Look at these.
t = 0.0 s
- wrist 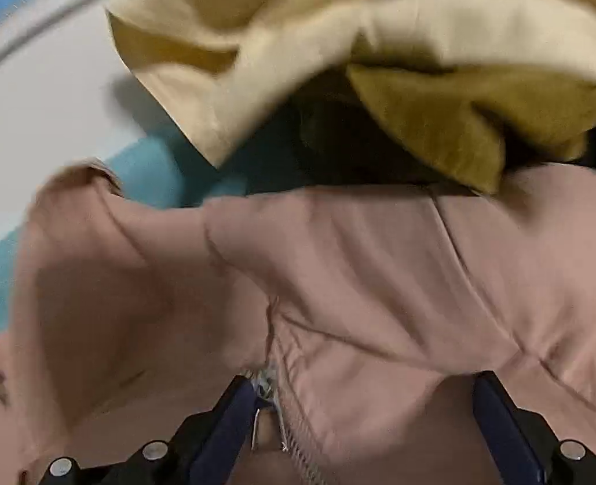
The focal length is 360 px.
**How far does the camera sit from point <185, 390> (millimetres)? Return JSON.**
{"answer_mm": 131}

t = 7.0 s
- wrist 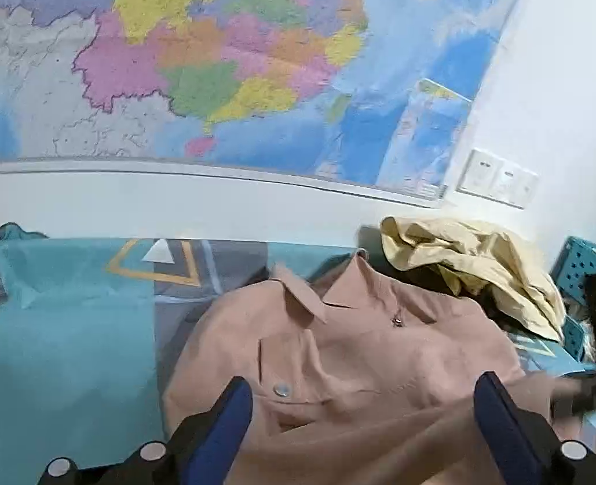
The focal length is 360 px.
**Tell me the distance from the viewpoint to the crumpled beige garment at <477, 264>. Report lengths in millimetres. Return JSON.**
{"answer_mm": 489}

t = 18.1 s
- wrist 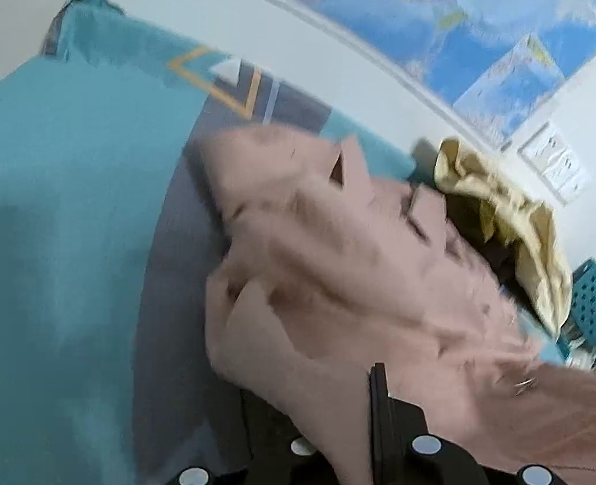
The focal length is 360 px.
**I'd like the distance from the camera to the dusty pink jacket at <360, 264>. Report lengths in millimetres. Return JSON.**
{"answer_mm": 246}

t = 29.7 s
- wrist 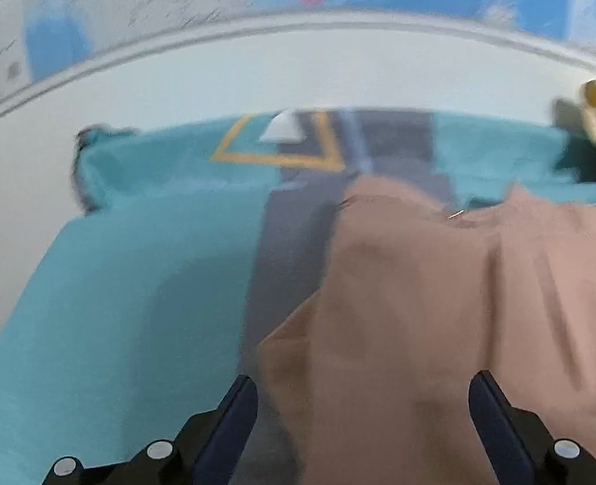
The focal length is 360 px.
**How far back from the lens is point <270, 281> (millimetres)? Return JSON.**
{"answer_mm": 235}

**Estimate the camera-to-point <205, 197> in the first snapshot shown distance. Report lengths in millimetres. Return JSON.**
{"answer_mm": 194}

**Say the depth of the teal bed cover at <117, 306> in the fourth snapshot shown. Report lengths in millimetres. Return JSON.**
{"answer_mm": 236}

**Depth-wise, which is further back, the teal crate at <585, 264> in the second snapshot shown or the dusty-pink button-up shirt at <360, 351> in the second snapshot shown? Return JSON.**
{"answer": "teal crate"}

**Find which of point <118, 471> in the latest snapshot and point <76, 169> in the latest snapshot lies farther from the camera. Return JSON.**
{"answer": "point <76, 169> in the latest snapshot"}

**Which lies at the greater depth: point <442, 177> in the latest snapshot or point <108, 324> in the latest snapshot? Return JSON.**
{"answer": "point <442, 177> in the latest snapshot"}

